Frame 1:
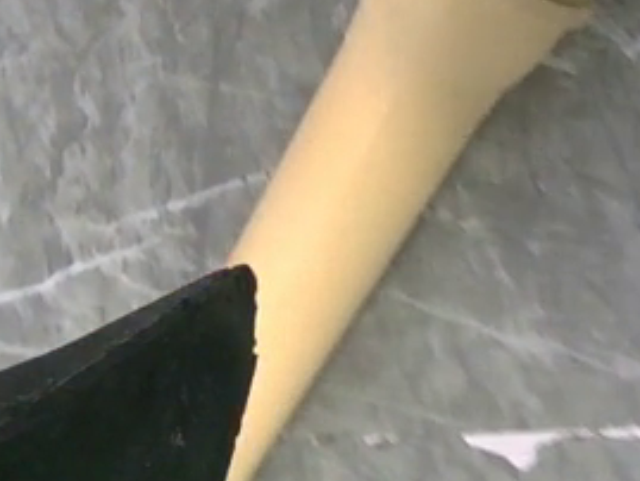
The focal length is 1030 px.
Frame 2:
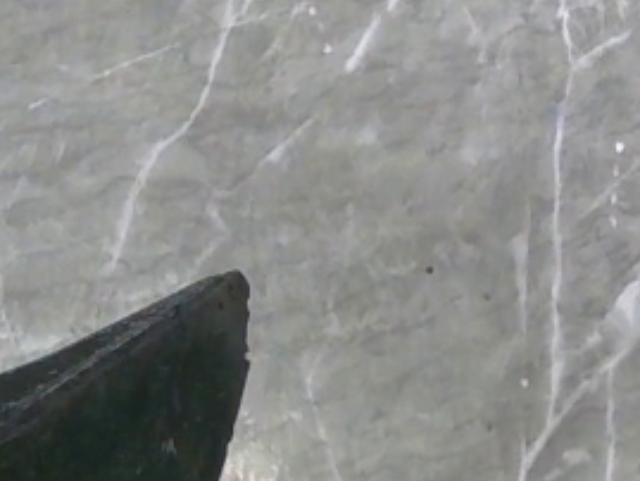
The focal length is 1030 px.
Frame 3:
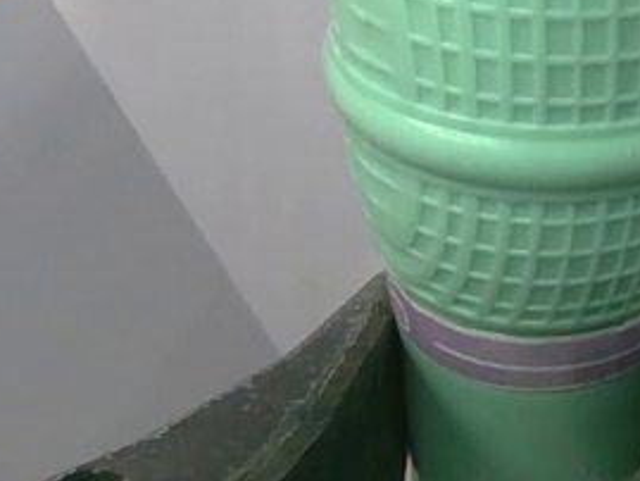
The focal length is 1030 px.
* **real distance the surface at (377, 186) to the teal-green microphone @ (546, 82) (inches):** 1.0
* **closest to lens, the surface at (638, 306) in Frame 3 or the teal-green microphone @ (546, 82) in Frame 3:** teal-green microphone @ (546, 82) in Frame 3
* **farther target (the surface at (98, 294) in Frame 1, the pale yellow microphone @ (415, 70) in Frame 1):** surface at (98, 294) in Frame 1
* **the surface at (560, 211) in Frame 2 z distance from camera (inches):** 14.1
